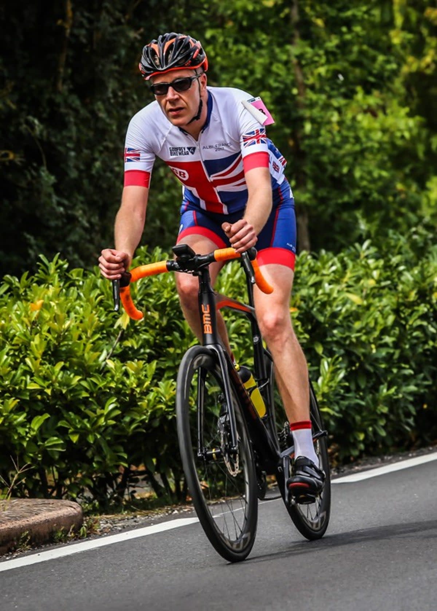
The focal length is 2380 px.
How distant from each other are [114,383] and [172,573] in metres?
3.75

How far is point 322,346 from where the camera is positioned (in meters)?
16.4

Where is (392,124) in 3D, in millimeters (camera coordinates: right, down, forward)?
(3096, -3209, 42281)

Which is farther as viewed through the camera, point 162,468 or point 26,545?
point 162,468

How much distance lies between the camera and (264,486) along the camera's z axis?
10.2 m

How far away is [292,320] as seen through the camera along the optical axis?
1600 cm

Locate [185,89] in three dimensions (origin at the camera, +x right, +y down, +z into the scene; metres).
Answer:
(-0.14, -0.90, 9.90)

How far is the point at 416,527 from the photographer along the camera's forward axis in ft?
36.4

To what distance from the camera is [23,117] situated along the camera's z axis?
23.4 metres

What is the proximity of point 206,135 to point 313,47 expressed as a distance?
29.0 meters

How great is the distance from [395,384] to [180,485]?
9.27 ft

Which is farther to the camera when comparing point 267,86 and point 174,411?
point 267,86

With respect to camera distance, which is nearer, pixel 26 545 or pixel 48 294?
pixel 26 545

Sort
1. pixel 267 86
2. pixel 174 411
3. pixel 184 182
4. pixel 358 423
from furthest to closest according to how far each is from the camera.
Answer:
pixel 267 86, pixel 358 423, pixel 174 411, pixel 184 182

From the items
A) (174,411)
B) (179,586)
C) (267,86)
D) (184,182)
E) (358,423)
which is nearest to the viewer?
(179,586)

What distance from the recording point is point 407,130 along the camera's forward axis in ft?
139

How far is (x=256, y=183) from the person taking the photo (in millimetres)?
9812

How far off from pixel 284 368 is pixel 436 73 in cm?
5173

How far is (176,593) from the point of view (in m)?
8.63

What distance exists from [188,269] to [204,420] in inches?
24.0

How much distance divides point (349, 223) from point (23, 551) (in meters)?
27.3

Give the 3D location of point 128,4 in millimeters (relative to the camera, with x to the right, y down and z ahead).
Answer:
(-988, -3308, 26203)

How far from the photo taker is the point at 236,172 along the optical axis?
1055 cm
